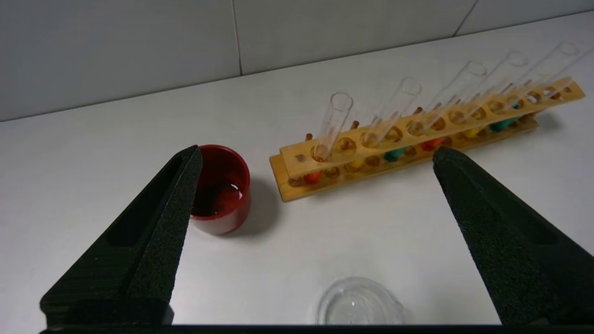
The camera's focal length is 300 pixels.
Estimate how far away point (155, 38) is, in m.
0.378
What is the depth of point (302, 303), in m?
0.341
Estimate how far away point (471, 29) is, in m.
0.554
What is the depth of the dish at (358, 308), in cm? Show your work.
True span ≈ 9.3 cm
Edges: (319, 300), (397, 300)
Span in pixels = 397 - 319 = 78 px
Distance from the camera = focal length * true span / span in pixels = 300 * 9.3 / 78 = 35.8 cm
